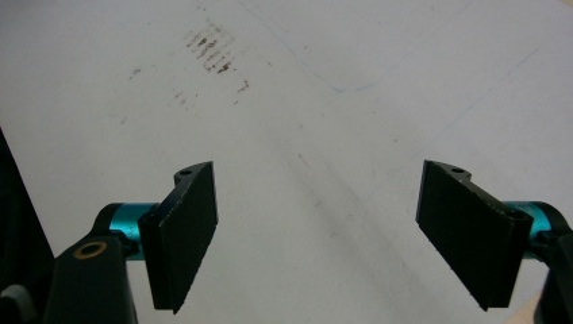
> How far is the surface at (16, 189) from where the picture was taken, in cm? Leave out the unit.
30.5
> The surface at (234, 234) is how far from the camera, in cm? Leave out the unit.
25.0
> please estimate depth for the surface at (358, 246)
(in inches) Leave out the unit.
9.0
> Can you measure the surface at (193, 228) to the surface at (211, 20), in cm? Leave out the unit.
30.3
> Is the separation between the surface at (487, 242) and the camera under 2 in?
no
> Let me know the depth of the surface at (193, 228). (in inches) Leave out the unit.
3.3
